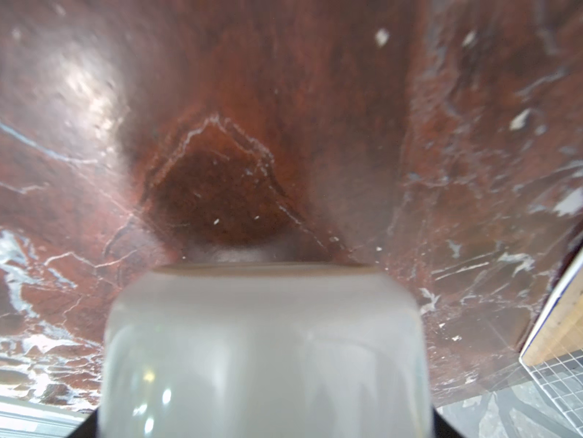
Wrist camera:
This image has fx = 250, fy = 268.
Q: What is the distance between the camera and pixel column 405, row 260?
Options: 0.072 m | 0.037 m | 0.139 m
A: 0.139 m
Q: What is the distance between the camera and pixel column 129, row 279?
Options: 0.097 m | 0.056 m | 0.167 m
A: 0.097 m
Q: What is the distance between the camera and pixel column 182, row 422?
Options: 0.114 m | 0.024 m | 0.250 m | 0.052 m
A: 0.052 m
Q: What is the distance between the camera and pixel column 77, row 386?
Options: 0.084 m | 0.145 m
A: 0.145 m
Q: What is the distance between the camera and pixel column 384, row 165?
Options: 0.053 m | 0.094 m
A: 0.094 m
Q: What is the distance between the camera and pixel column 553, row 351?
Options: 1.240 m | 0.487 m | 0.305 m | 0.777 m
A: 0.305 m
